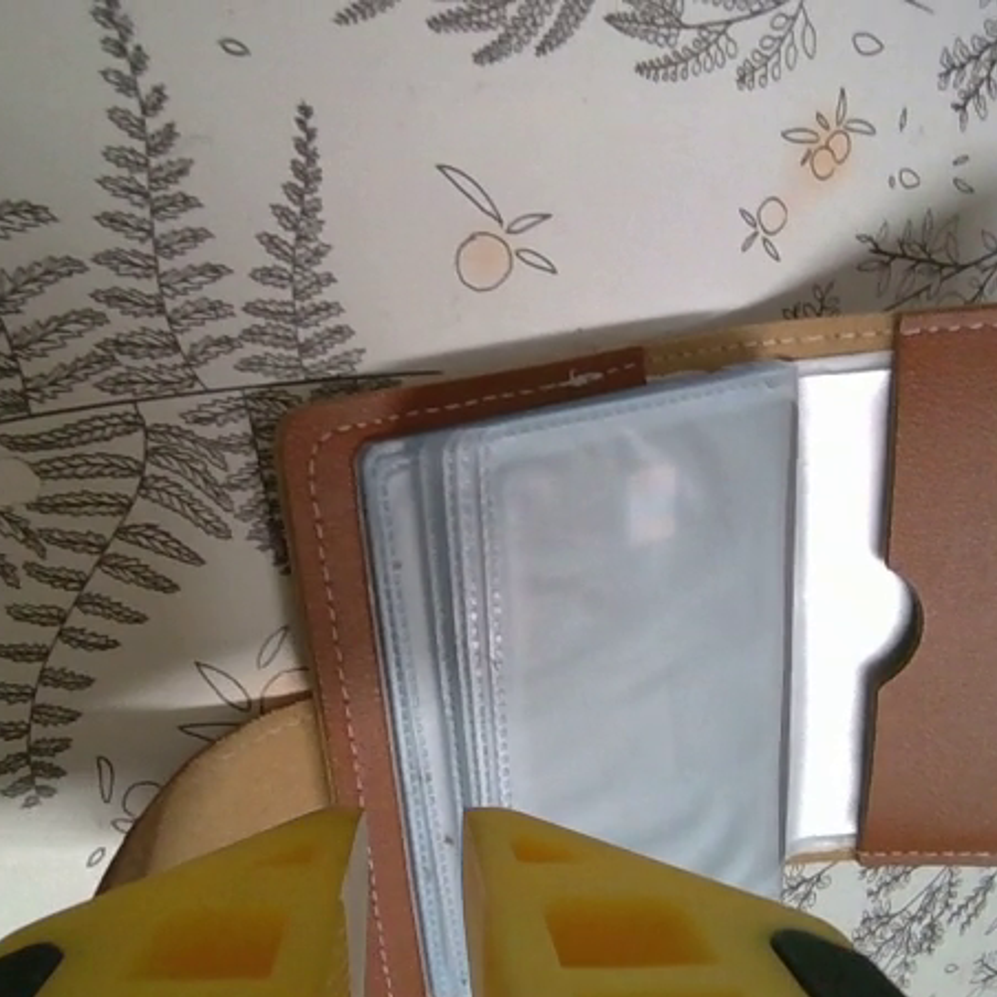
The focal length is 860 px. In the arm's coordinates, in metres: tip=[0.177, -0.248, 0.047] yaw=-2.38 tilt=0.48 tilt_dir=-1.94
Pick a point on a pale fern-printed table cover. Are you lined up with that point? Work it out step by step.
Pale fern-printed table cover: pixel (27, 254)
Spot straight below the gripper: (325, 730)
Error right in the picture ≈ -0.031 m
Error up in the picture ≈ 0.064 m
Picture right, in the arm's axes = (cos(yaw), sin(yaw)) = (cos(-2.38), sin(-2.38)) = (-0.724, -0.690)
Picture up, in the arm's axes = (-sin(yaw), cos(yaw)) = (0.690, -0.724)
Move = error right × picture right + error up × picture up = -0.031 × (-0.724, -0.690) + 0.064 × (0.690, -0.724) = (0.067, -0.025) m
Target = tip + move = (0.177, -0.248) + (0.067, -0.025) = (0.244, -0.273) m
Length of the move = √(0.067² + (-0.025)²) = 0.072 m
Lined up (within 0.02 m)? 0.072 ≥ 0.02, so no
